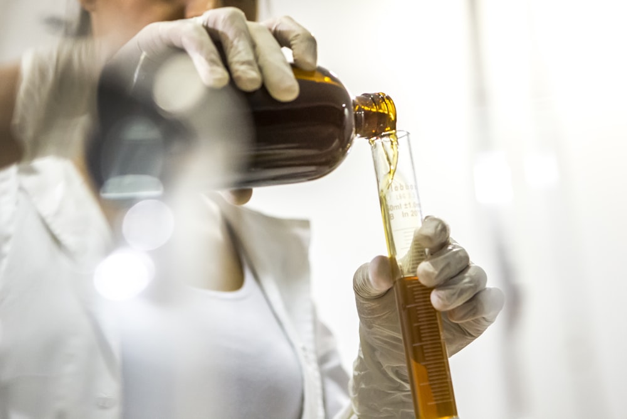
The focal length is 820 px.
Please compute the straight-line distance between pixel (7, 87) and the brown glass bottle at (266, 147).
about 18.5 cm

What's the distance from my viewpoint to pixel (7, 87)?
about 54.3 cm

whats closer to the camera pixel (165, 306) or the bottle neck
the bottle neck

Guess how far the latex glove at (236, 45) is from the lens.
about 48.1 cm

What's the depth of the brown glass bottle at (266, 147) in this frame?
about 49.5 cm

